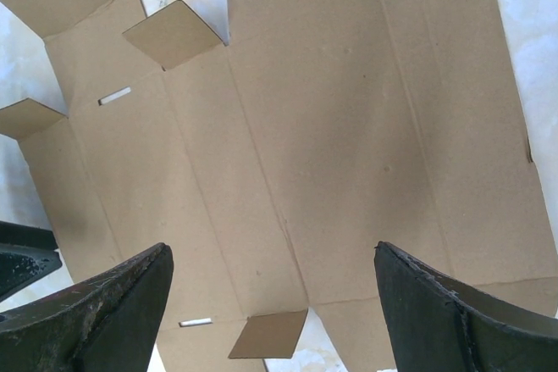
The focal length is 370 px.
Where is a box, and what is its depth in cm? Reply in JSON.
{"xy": [273, 150], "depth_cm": 22.9}
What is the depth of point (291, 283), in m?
0.24
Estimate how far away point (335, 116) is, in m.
0.21
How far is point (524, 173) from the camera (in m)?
0.19
